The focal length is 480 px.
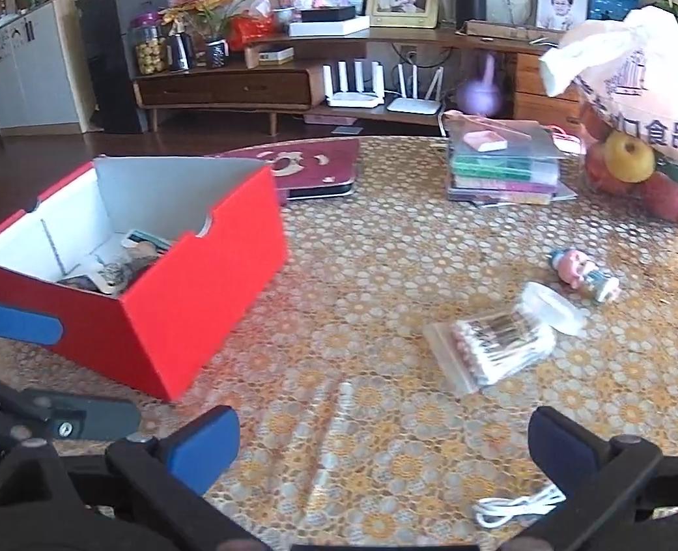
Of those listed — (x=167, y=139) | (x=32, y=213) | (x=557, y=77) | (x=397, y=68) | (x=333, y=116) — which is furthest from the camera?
(x=167, y=139)

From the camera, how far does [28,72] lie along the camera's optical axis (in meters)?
2.851

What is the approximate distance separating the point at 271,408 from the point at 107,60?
9.048ft

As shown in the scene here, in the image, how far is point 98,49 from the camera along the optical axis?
2.360 metres

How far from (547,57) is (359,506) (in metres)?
0.442

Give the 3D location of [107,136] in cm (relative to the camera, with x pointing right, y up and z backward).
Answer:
(-146.2, 87.5, -272.5)

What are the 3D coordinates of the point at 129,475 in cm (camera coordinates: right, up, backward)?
(-3.8, -3.4, -7.5)

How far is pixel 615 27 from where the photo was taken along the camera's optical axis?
0.440m

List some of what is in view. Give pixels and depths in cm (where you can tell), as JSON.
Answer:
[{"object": "white cable", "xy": [518, 508]}, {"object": "cotton-swab bag", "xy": [495, 346], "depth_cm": 35.0}, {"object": "TV cabinet", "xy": [293, 82], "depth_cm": 196.2}]

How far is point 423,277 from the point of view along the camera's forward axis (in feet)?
1.510

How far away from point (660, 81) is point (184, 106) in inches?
91.98

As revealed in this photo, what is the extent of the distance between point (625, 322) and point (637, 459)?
1.197ft

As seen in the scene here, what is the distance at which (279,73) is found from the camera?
6.451 feet

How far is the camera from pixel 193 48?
2.236 metres

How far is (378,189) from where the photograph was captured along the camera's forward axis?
61.8 centimetres

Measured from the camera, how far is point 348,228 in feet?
1.784

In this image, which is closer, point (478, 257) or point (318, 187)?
point (478, 257)

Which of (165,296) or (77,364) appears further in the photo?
(77,364)
